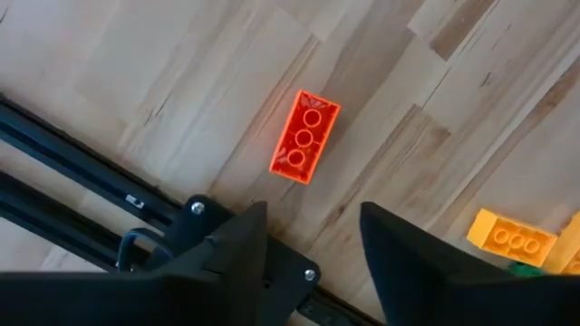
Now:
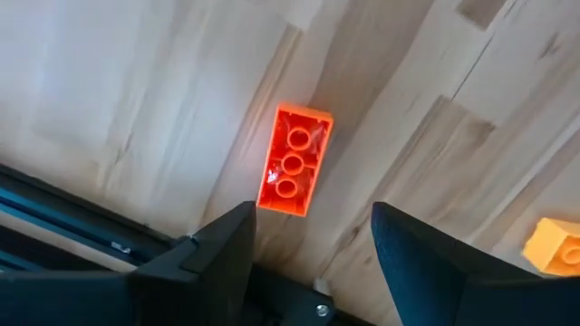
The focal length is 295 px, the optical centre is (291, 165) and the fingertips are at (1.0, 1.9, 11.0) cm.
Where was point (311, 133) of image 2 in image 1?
[322, 114]
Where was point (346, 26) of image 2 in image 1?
[352, 43]
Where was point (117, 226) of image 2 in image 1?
[133, 184]
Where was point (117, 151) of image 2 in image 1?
[148, 115]
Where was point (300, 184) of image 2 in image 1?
[307, 156]
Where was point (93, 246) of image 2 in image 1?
[108, 198]
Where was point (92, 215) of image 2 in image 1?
[111, 171]
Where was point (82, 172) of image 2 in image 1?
[110, 130]
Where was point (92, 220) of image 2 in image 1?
[111, 175]
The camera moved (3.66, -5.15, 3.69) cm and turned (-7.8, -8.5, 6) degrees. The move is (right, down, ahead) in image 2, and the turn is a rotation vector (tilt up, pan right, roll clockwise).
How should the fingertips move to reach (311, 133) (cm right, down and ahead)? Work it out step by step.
Match in image 1: (322, 114)
Lens distortion: small
Without the rotation = (322, 114) rotated by (7.8, 8.5, -6) degrees = (361, 64)
Shift in y = 64 − 133 = -69 px
Pixels from centre = 64 − 165 = -101 px
Depth = (focal length × move down − pixels from centre × move ahead) / shift = (295 × (-5.15) − (-101) × 3.69) / (-69) = (-1519.25 − (-372.69)) / (-69) = -1146.56 / (-69) = 16.6 cm
Right of the camera = (x − centre x) × depth / focal length = (311 − 291) × 16.6 / 295 = 1.1 cm
Down from the camera = (y − centre y) × depth / focal length = (133 − 165) × 16.6 / 295 = -1.8 cm
Offset = (right, down, depth) − fingertips = (1.1, -1.8, 16.6) − (1.0, 1.9, 11.0) = (0.1, -3.7, 5.6) cm
Between the fingers? no
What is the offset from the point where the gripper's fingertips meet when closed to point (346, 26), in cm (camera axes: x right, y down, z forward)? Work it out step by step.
Match in image 1: (352, 43)
Lens distortion: small
Without the rotation = (352, 43) rotated by (7.8, 8.5, -6) degrees = (389, -23)
Shift in y = -23 − 26 = -49 px
Pixels from centre = -23 − 165 = -188 px
Depth = (focal length × move down − pixels from centre × move ahead) / shift = (295 × (-5.15) − (-188) × 3.69) / (-49) = (-1519.25 − (-693.72)) / (-49) = -825.53 / (-49) = 16.8 cm
Right of the camera = (x − centre x) × depth / focal length = (346 − 291) × 16.8 / 295 = 3.1 cm
Down from the camera = (y − centre y) × depth / focal length = (26 − 165) × 16.8 / 295 = -7.9 cm
Offset = (right, down, depth) − fingertips = (3.1, -7.9, 16.8) − (1.0, 1.9, 11.0) = (2.1, -9.8, 5.8) cm
Between the fingers? no
